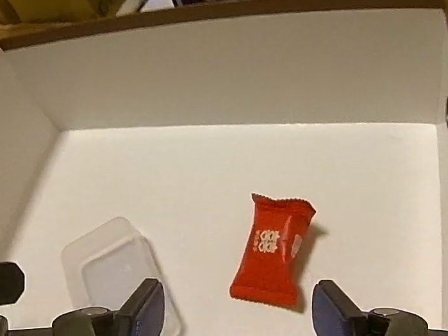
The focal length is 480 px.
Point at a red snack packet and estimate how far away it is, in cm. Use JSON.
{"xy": [279, 222], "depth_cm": 28.9}
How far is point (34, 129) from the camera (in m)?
0.402
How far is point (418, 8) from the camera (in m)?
0.254
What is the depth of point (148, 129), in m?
0.402
